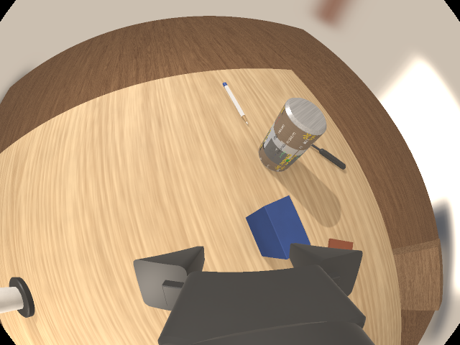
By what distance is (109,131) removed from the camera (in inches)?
10.74

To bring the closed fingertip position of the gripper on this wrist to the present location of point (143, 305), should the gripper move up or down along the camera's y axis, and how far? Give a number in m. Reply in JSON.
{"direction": "down", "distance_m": 0.130}

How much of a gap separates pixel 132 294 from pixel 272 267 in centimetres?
21.5

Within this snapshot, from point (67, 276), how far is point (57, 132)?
31.1 centimetres

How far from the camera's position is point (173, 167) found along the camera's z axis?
0.267m

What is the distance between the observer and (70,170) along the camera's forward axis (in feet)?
0.739

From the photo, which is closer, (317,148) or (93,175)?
(93,175)

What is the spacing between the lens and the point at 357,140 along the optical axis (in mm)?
1836

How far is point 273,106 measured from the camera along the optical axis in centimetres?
36.8

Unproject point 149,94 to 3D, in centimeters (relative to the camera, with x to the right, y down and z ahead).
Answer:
(-18.0, -17.4, 32.5)

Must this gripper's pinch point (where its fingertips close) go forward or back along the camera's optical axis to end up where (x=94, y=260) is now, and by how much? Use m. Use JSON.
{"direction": "forward", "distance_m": 0.058}

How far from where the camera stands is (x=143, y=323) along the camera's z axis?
15.8 cm

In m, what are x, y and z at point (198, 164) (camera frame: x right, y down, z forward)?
(-0.052, -0.012, 0.277)

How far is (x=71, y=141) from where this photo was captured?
9.76 inches

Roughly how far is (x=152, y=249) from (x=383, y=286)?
0.515 m

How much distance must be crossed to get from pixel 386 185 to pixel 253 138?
8.152 feet

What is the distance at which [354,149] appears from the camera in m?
1.737

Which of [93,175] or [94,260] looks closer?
[94,260]

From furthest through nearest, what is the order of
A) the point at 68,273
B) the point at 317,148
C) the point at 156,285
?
the point at 317,148 → the point at 68,273 → the point at 156,285

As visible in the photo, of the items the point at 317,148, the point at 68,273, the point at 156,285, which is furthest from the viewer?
the point at 317,148

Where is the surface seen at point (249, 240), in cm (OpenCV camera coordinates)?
(3.0, 10.2, 24.2)

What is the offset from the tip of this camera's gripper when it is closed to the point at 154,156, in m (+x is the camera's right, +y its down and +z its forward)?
(-0.141, -0.091, 0.146)

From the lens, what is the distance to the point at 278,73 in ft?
1.448

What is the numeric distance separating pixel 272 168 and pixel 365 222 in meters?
0.261

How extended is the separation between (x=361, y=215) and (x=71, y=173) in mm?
606

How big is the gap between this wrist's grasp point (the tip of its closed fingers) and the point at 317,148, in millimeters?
292

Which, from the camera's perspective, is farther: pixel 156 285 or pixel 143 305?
pixel 143 305
